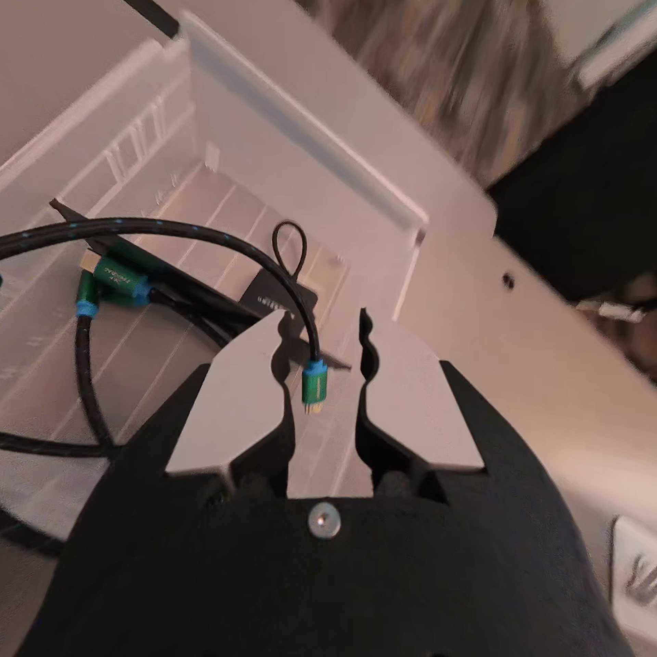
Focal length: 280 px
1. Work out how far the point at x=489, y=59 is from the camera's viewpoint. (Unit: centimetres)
205.9 cm.
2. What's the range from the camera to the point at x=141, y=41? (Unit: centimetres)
25.7 cm.
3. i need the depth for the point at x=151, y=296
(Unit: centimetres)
19.9 cm.
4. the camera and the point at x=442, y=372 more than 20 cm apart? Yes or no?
No.
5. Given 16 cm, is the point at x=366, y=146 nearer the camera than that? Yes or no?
No.
